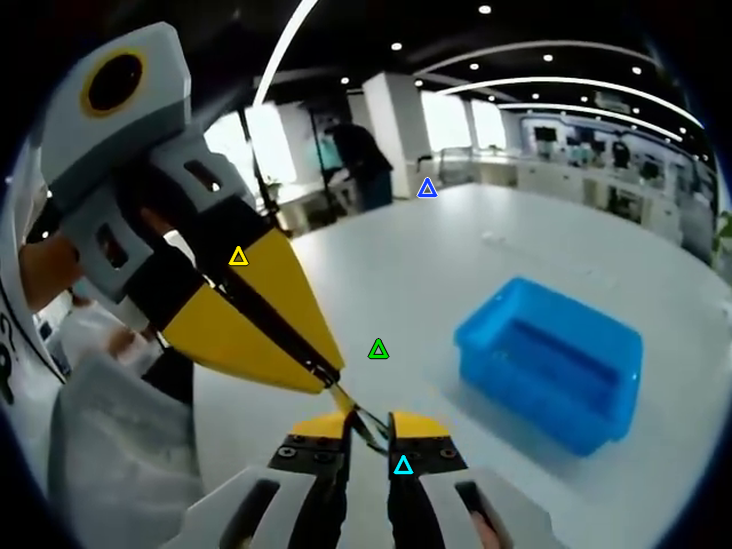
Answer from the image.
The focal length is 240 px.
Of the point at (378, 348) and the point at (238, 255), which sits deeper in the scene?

point at (378, 348)

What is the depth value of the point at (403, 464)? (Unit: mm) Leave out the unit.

60

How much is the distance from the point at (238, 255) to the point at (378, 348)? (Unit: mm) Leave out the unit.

222

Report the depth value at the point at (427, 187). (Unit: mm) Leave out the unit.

3142

